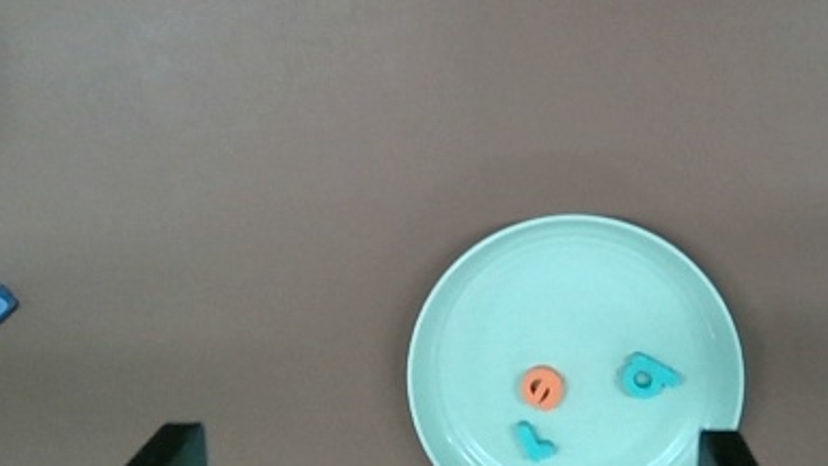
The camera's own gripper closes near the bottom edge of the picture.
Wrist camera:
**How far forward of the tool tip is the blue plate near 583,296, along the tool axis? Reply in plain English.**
Projected onto the approach axis, the distance from the fingertips to the blue plate near 583,296 comes to 0.337 m.

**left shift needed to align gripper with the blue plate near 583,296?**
No

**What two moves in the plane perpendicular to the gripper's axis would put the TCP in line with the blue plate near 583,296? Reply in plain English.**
The in-plane displacement from the gripper axis to the blue plate near 583,296 amounts to 0.056 m to the right and 0.072 m down.

